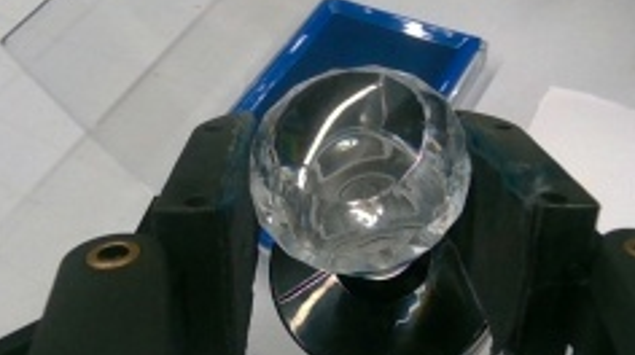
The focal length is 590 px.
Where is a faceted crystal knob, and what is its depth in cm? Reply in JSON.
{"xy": [359, 157], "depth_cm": 9.5}
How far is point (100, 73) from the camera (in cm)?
22.9
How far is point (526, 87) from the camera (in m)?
0.266
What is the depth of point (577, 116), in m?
0.252
